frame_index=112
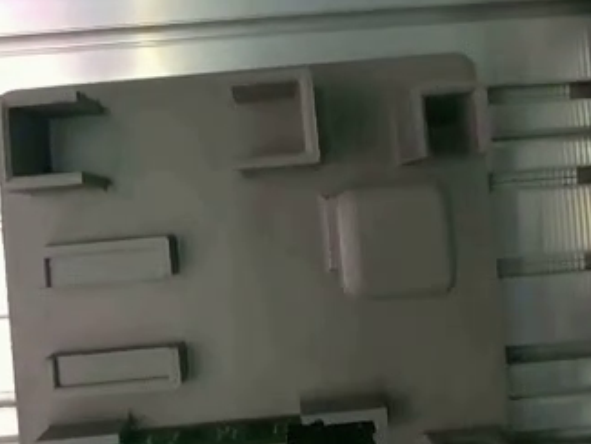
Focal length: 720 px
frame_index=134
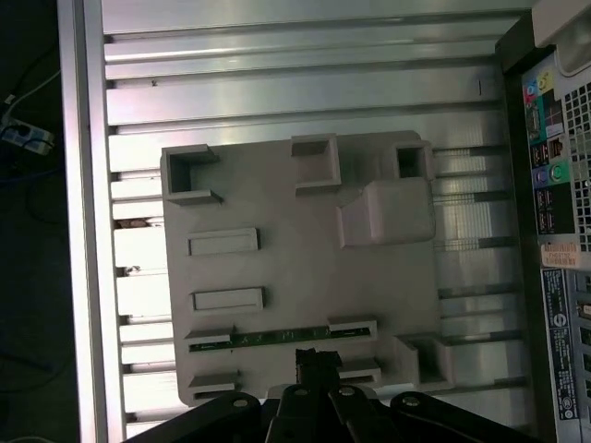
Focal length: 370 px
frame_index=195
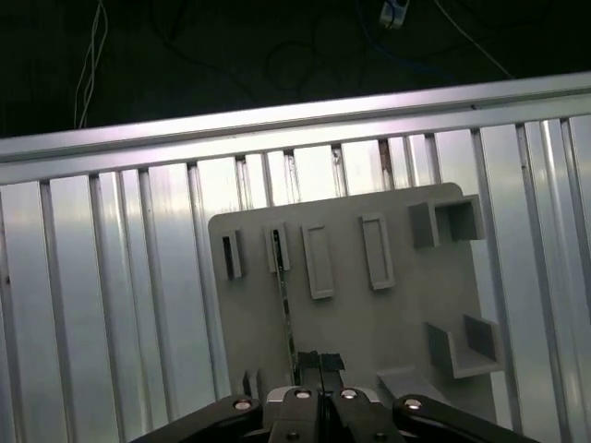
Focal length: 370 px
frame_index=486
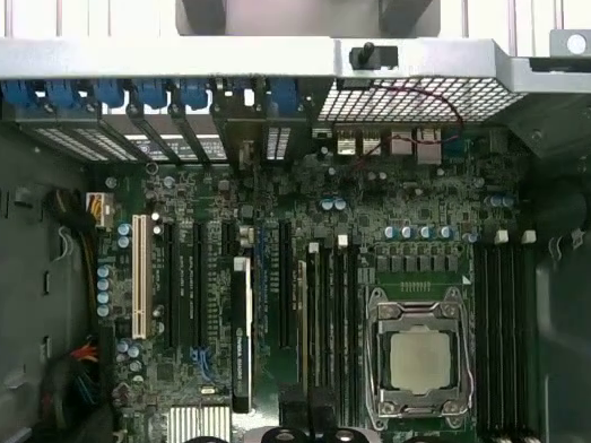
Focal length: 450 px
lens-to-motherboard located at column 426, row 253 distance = 13.1 inches.
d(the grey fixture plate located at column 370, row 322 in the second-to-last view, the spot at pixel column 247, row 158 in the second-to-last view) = 6.5 inches.
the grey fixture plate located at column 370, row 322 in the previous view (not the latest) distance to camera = 11.4 inches.
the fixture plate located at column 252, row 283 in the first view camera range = 12.6 inches.
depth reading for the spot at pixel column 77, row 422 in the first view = 12.5 inches.
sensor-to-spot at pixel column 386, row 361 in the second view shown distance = 11.6 inches.
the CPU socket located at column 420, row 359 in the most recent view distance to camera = 12.6 inches.
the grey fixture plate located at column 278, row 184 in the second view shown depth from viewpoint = 11.7 inches.
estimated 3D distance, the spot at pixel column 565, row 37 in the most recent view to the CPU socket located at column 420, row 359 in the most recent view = 8.5 inches.
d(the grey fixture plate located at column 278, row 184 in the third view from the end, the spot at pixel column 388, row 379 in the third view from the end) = 7.2 inches.
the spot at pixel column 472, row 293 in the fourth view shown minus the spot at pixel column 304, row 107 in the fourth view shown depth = 4.4 inches.
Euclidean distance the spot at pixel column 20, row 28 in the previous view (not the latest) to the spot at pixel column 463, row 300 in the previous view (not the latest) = 58.5 inches.
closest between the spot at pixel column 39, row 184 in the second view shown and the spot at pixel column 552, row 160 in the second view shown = The spot at pixel column 552, row 160 in the second view shown.
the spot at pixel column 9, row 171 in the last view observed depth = 8.6 inches.
